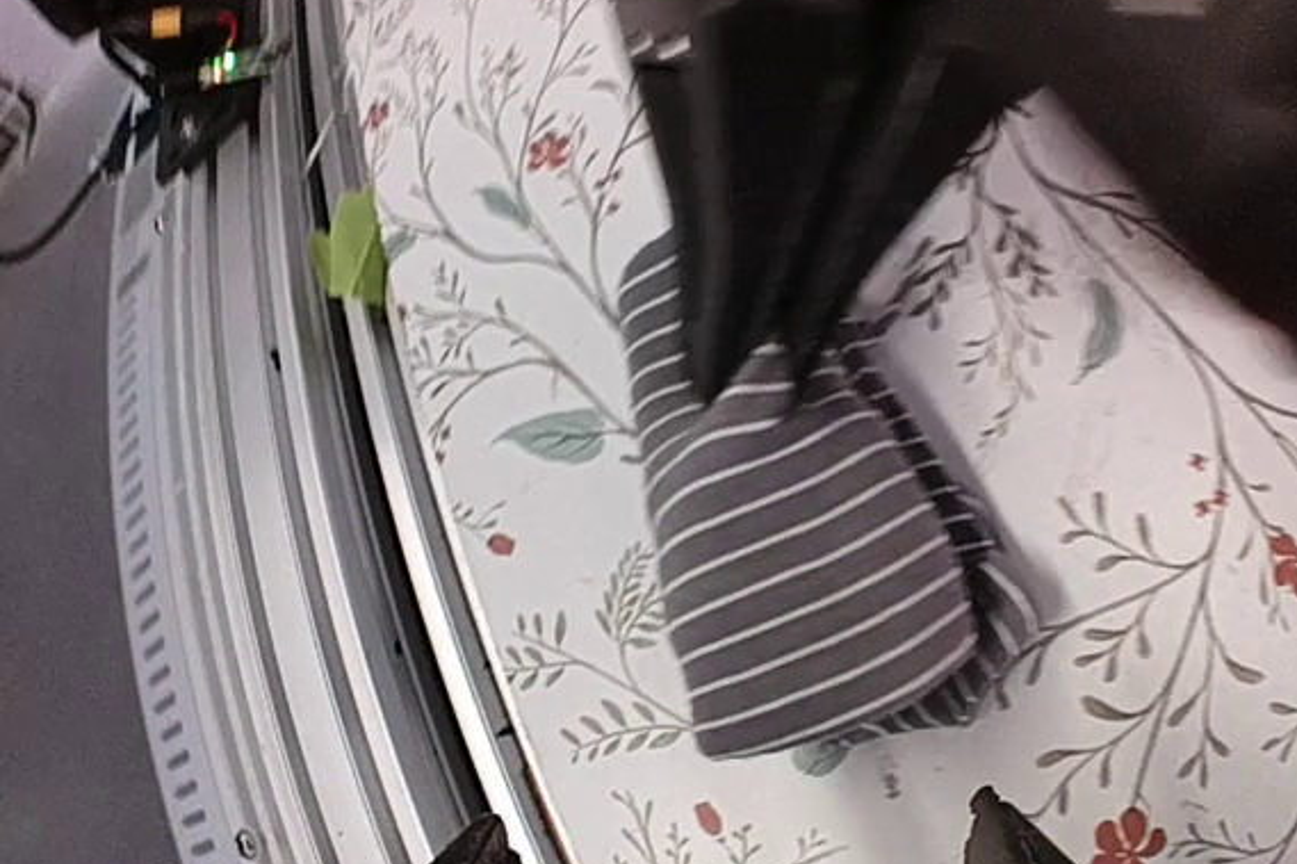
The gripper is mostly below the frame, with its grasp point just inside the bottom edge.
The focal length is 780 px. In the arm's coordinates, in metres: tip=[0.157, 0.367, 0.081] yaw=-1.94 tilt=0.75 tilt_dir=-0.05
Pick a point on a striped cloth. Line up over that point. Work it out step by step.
Striped cloth: pixel (844, 605)
Going straight down, the gripper lands at: (836, 771)
Gap right in the picture: about 0.009 m
Gap up in the picture: about 0.035 m
Picture right, in the arm's axes = (cos(yaw), sin(yaw)) = (cos(-1.94), sin(-1.94)) = (-0.361, -0.933)
Picture up, in the arm's axes = (-sin(yaw), cos(yaw)) = (0.933, -0.361)
Move = gap right * picture right + gap up * picture up = 0.009 * (-0.361, -0.933) + 0.035 * (0.933, -0.361) = (0.029, -0.021) m
Target = tip + move = (0.157, 0.367) + (0.029, -0.021) = (0.186, 0.346) m
Distance to move = sqrt(0.029^2 + (-0.021)^2) = 0.036 m
Lined up before moving (within 0.02 m)? 0.036 >= 0.02, so no
